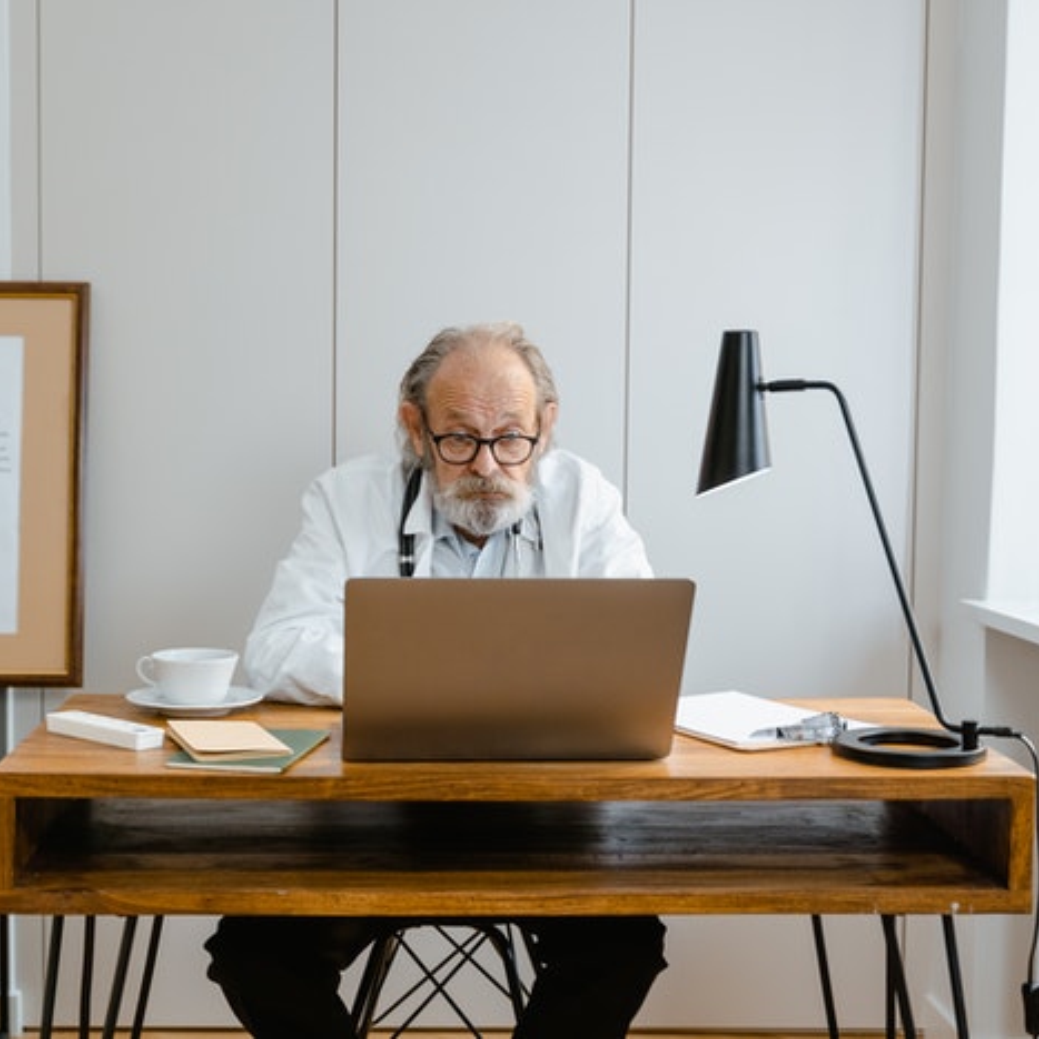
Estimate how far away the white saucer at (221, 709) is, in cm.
214.8
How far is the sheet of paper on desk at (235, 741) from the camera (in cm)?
193.3
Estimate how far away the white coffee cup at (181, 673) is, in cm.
214.5
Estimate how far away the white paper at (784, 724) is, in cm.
212.5
